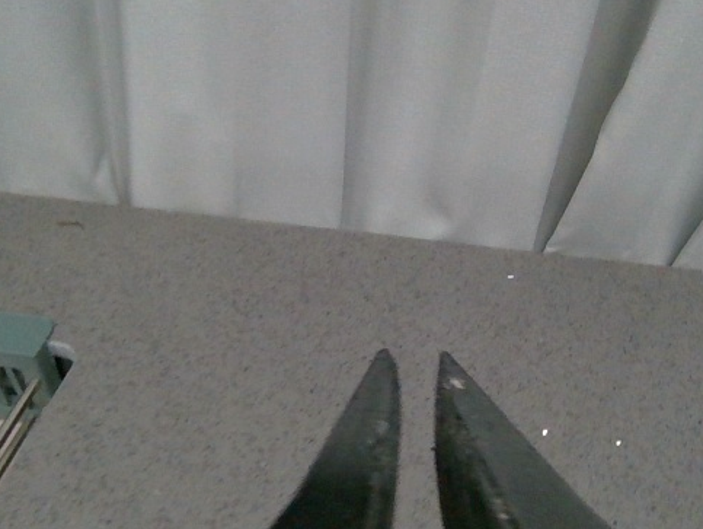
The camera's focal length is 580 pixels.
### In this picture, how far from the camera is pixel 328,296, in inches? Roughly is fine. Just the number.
20

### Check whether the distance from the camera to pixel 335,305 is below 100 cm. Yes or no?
yes

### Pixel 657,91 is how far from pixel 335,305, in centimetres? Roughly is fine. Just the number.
31

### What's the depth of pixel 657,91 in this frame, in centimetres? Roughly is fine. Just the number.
45

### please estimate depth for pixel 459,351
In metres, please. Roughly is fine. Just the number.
0.46

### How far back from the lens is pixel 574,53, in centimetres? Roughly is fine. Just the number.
44

